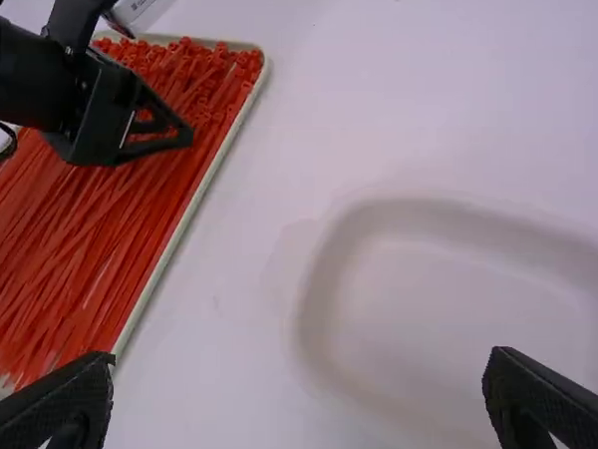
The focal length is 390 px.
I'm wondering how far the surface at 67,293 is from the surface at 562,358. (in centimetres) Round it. 36
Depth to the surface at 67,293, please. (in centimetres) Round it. 32
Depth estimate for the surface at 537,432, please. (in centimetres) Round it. 8
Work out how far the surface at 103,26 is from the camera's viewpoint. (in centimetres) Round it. 48
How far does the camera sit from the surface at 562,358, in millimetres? 224
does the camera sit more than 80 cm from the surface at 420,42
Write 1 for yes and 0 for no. 0
